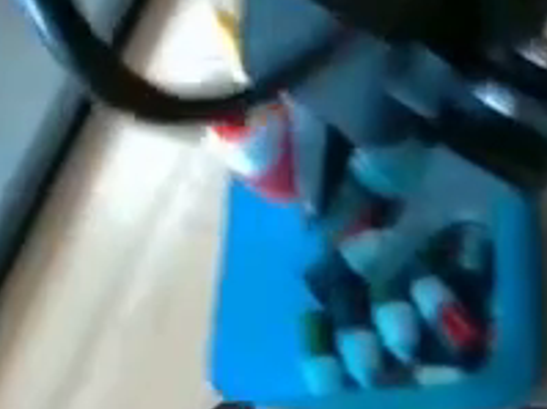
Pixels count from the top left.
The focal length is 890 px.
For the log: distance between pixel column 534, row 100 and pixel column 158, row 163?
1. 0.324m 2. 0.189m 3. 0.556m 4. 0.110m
1.

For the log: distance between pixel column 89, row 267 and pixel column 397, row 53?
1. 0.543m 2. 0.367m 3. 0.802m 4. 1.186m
2.

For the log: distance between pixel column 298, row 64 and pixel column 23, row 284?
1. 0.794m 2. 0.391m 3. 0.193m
2.

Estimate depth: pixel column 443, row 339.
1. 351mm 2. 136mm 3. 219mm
1.

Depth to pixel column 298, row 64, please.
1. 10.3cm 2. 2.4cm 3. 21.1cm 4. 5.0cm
3.

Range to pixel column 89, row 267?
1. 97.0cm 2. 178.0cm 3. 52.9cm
3.

